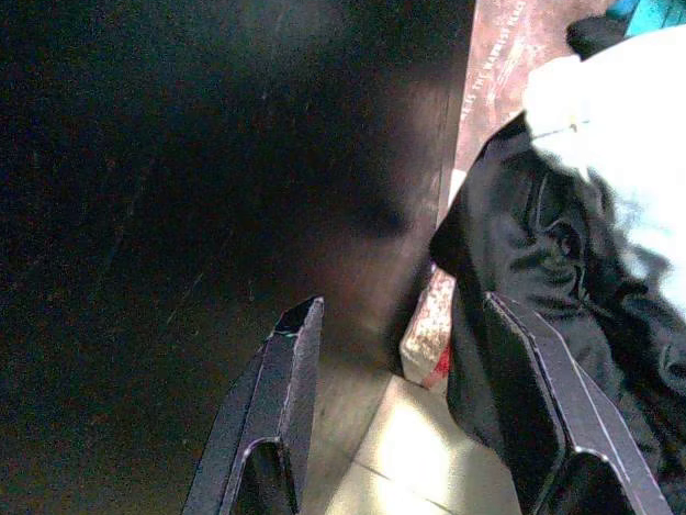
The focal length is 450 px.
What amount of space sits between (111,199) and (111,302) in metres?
0.032

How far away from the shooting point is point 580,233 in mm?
225

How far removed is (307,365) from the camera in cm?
9.3

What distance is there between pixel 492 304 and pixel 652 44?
184 mm

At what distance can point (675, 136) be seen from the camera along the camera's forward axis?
0.191m

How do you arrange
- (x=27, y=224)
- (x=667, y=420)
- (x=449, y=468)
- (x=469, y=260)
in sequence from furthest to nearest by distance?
(x=449, y=468)
(x=469, y=260)
(x=667, y=420)
(x=27, y=224)

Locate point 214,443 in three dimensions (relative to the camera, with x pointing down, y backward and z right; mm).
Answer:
(29, -71, -20)

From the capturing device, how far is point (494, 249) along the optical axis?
0.244 m

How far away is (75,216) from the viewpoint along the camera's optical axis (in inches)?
4.30

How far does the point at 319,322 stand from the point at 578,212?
0.575ft

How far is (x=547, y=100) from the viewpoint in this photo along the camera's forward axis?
0.225m

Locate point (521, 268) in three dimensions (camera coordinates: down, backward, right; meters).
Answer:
(0.006, -0.231, 0.093)

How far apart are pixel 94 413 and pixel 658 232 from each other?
0.237m

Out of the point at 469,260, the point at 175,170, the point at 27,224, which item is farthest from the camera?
the point at 469,260

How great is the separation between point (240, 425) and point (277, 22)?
13.3 centimetres

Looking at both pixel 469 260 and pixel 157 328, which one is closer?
pixel 157 328

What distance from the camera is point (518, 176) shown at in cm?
25.0

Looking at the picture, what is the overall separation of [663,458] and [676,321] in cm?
6.0

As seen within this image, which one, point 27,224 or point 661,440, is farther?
point 661,440

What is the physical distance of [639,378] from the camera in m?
0.202

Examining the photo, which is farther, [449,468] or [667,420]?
[449,468]

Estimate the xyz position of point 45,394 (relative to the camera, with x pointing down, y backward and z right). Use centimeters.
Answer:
(3.7, -12.1, -8.1)

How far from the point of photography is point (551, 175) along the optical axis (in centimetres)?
23.5
